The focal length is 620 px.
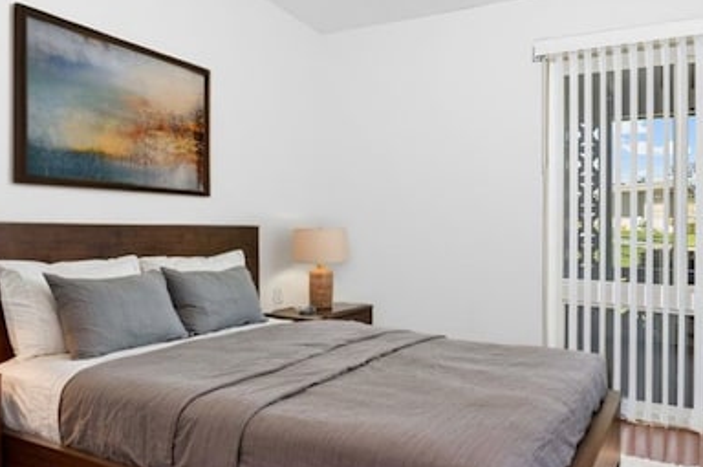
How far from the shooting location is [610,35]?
150 inches

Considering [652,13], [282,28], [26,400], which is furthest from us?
[282,28]

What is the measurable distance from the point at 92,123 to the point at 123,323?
1116 millimetres

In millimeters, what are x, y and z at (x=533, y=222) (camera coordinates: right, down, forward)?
(1253, -81, 4211)

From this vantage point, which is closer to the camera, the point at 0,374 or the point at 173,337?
the point at 0,374

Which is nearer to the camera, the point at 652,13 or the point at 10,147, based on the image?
the point at 10,147

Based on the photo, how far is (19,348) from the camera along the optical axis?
2761mm

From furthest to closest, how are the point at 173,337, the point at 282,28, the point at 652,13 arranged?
the point at 282,28, the point at 652,13, the point at 173,337

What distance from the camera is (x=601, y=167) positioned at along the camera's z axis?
3.95 metres

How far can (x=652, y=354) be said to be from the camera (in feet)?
12.6

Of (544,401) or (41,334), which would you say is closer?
(544,401)

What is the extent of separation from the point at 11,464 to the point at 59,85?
172 centimetres

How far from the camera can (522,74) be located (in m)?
4.22

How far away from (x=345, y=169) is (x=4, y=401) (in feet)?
9.96

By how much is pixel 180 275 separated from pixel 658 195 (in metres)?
2.87

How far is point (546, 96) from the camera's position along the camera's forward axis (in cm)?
415

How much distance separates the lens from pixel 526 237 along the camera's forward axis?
4239mm

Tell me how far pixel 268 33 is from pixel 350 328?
2379 millimetres

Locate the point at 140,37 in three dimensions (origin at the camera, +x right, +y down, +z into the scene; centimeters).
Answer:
(-120, -112, 350)

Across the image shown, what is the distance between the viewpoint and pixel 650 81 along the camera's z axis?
373 cm

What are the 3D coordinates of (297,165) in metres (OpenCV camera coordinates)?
(-0.42, -0.54, 4.88)

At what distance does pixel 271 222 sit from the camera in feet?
15.2

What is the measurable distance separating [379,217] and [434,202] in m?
0.49
